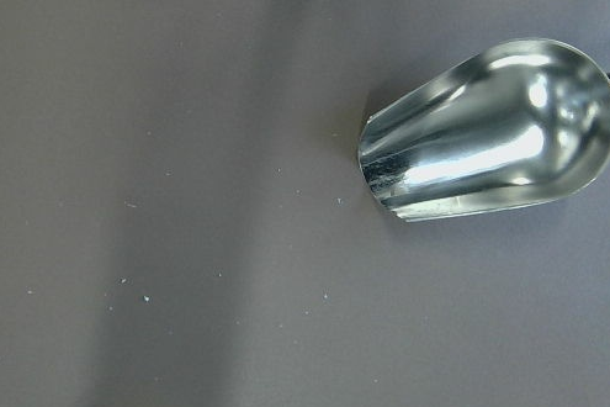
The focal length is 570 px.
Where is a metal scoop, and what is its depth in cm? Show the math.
Pixel: (514, 128)
Edges: (493, 47), (516, 206)
Size in the image = √((516 − 493)² + (206 − 47)²) = 161 px
Physical size ≈ 9.5 cm
Depth = focal length × physical size / size in the image = 570 × 9.5 / 161 = 33.6 cm
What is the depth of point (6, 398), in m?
0.377
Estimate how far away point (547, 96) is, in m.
0.339
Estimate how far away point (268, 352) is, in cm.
36.9
